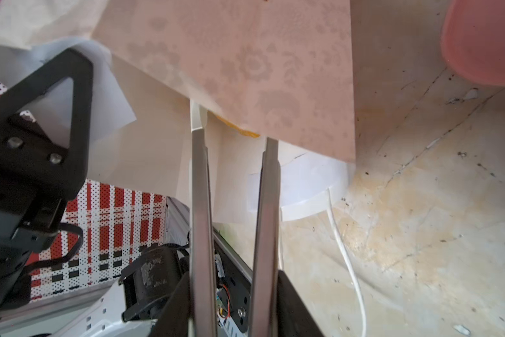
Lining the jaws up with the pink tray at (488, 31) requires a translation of 15 cm right and 10 cm up.
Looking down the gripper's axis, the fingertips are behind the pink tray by 8 cm.
